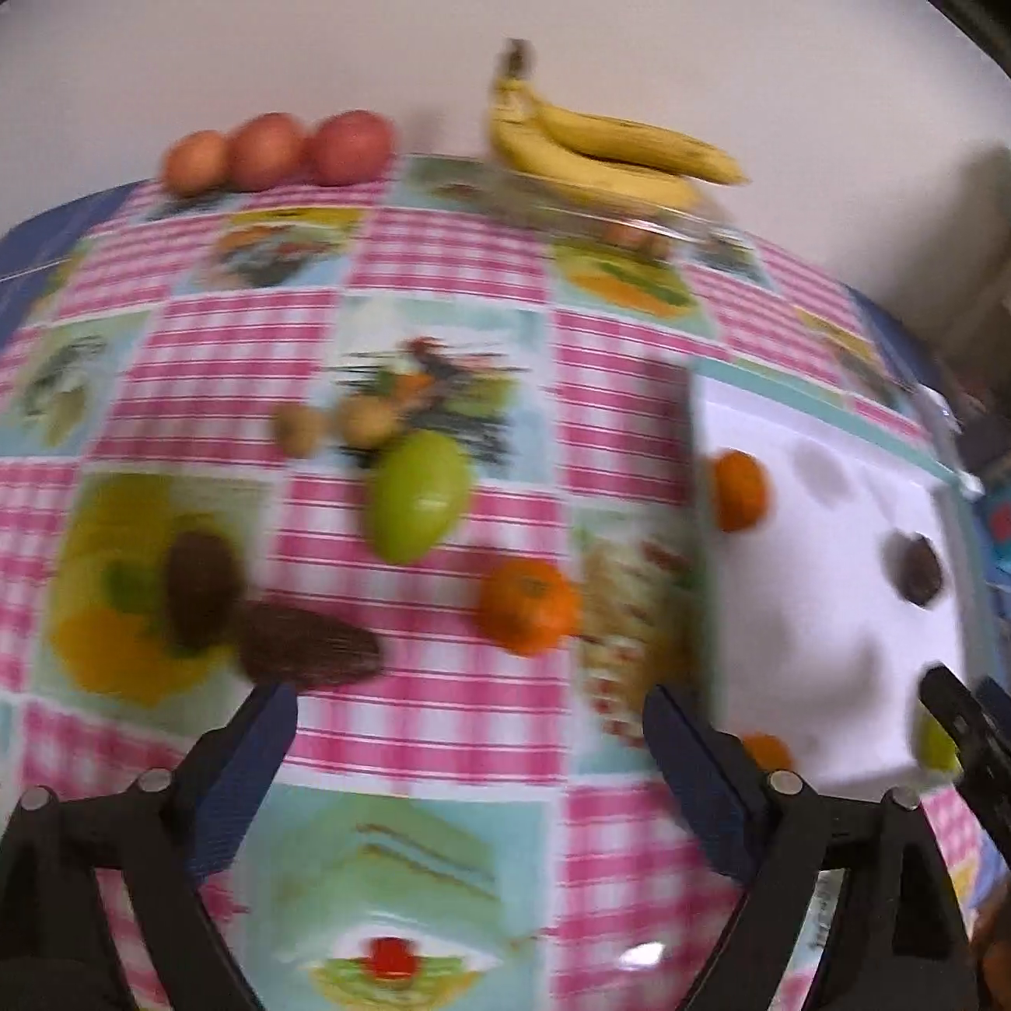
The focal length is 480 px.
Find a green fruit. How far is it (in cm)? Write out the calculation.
Pixel: (420, 482)
Edge pixels: (369, 539), (461, 447)
Size in the image = √((461 - 369)² + (539 - 447)²) = 130 px
True size ≈ 4.8 cm
Depth = focal length · true size / size in the image = 480 · 4.8 / 130 = 17.7 cm
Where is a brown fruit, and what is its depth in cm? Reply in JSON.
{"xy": [204, 584], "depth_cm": 15.1}
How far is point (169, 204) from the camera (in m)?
0.29
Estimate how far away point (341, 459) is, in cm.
20.7
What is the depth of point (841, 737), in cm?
17.5
